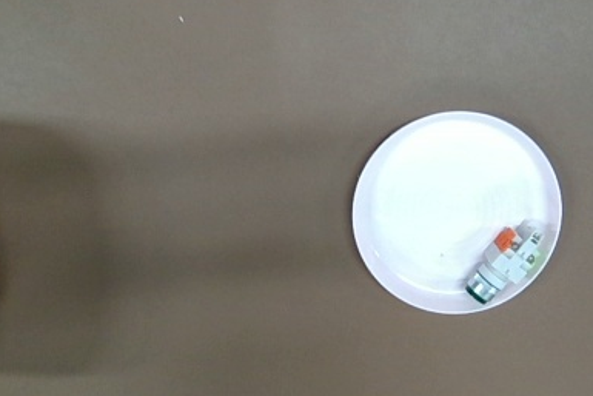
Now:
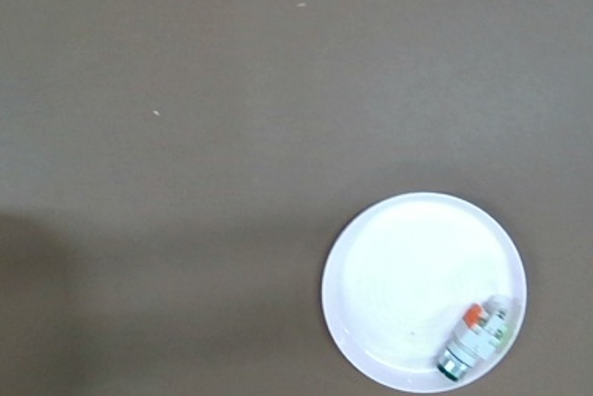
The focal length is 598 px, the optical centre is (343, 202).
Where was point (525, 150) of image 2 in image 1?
[572, 68]
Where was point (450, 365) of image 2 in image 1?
[479, 288]
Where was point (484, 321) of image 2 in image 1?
[517, 245]
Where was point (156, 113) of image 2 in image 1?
[181, 18]
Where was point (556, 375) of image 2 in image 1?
[585, 300]
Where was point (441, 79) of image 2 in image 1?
out of view
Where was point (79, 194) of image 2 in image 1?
[102, 104]
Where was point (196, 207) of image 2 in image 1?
[223, 120]
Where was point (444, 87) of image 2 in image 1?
out of view
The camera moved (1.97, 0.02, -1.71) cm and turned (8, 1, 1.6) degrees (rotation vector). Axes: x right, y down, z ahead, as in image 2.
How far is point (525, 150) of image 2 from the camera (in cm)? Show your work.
Match in image 1: (572, 68)
Lens distortion: small
Without the rotation = (572, 68) rotated by (-8, -1, -1.6) degrees = (553, 148)
Parallax in x = 553 - 525 = 28 px
Pixels from centre = 553 - 343 = 210 px
Depth = (focal length * move right - pixels from centre * move ahead) / parallax = (598 * 1.97 - 210 * (-1.71)) / 28 = (1178.06 - (-359.1)) / 28 = 1537.16 / 28 = 54.9 cm
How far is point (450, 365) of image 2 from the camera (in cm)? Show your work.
Match in image 1: (479, 288)
Lens distortion: small
Without the rotation = (479, 288) rotated by (-8, -1, -1.6) degrees = (476, 371)
Parallax in x = 476 - 450 = 26 px
Pixels from centre = 476 - 343 = 133 px
Depth = (focal length * move right - pixels from centre * move ahead) / parallax = (598 * 1.97 - 133 * (-1.71)) / 26 = (1178.06 - (-227.43)) / 26 = 1405.49 / 26 = 54.1 cm
